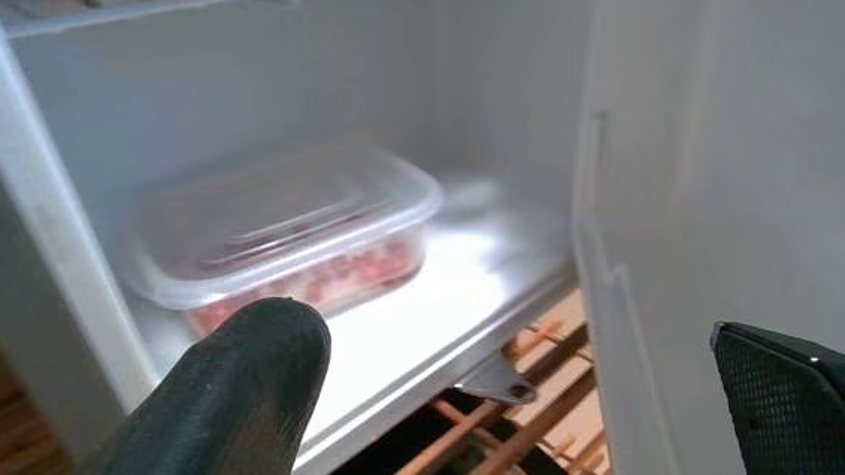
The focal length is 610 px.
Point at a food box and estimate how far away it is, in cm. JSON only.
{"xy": [321, 227], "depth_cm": 36.2}
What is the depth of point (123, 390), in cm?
21.6
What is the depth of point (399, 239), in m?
0.39
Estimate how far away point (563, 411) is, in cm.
38.0
